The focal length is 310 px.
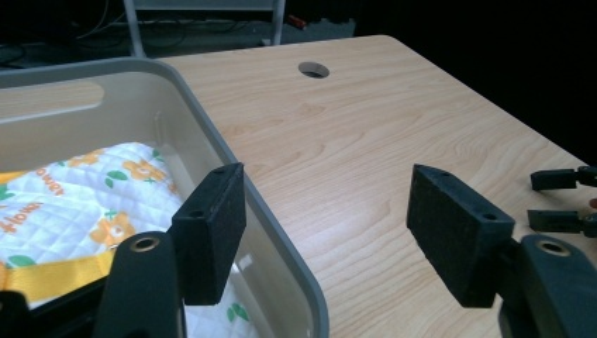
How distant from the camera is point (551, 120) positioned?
31.43 inches

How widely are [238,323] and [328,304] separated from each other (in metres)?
0.07

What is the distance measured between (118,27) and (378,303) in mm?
2002

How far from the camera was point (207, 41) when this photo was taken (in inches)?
70.76

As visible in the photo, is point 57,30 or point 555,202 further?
point 57,30

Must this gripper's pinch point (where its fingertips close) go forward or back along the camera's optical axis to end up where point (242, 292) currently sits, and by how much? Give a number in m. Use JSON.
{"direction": "forward", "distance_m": 0.106}

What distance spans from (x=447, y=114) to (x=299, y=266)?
0.40 metres

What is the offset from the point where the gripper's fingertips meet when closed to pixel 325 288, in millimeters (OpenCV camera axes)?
(12, 85, 125)

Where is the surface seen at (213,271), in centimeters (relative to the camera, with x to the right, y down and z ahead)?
(-2.1, 2.4, 7.3)

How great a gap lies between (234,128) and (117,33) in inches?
70.27

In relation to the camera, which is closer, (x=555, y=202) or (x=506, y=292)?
(x=506, y=292)

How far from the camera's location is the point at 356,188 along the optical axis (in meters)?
0.32

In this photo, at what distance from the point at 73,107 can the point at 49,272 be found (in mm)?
149

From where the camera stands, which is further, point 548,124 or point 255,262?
point 548,124

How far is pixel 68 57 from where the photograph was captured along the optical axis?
145.7 centimetres

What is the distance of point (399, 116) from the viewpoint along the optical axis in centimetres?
42.5

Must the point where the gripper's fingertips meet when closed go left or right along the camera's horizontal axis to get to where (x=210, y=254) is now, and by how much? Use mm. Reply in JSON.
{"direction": "left", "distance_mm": 30}

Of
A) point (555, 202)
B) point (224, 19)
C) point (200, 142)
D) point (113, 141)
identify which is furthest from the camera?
point (224, 19)

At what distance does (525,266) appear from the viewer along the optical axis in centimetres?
6.1

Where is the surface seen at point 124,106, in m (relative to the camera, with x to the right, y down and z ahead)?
(-0.153, -0.055, 0.266)

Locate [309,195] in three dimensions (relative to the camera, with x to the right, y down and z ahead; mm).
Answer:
(10, 25, 300)

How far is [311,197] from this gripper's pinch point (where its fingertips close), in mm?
186

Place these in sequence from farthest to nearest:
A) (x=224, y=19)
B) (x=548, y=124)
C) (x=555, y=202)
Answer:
(x=224, y=19)
(x=548, y=124)
(x=555, y=202)

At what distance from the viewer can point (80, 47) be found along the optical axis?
5.031ft

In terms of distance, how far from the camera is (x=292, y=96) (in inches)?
16.19

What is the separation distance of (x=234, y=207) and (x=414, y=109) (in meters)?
0.42

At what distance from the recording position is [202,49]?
1722 mm
